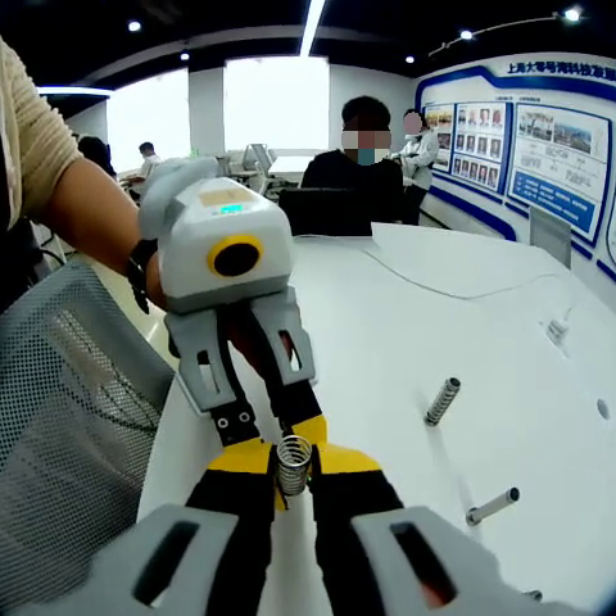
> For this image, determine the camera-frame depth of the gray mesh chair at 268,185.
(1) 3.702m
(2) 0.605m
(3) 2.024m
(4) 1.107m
3
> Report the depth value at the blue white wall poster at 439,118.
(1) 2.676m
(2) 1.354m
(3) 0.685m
1
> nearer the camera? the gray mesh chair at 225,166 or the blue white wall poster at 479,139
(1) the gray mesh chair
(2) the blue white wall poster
2
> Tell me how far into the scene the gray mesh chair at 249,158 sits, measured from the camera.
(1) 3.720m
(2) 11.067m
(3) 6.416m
1
